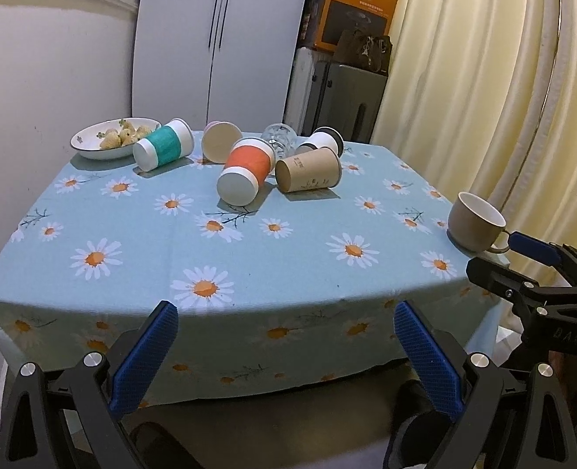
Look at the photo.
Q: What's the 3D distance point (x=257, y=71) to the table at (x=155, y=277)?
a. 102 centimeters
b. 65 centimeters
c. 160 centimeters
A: c
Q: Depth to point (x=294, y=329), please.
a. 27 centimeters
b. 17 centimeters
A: a
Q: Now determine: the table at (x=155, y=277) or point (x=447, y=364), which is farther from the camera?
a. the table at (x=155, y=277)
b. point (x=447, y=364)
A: a
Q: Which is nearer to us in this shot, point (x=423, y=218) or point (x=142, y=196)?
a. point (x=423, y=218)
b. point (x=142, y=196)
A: b
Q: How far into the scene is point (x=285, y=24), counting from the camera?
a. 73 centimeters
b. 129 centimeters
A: b
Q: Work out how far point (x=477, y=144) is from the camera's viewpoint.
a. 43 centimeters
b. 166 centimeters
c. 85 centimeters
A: c
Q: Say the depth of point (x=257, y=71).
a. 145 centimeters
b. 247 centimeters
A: a
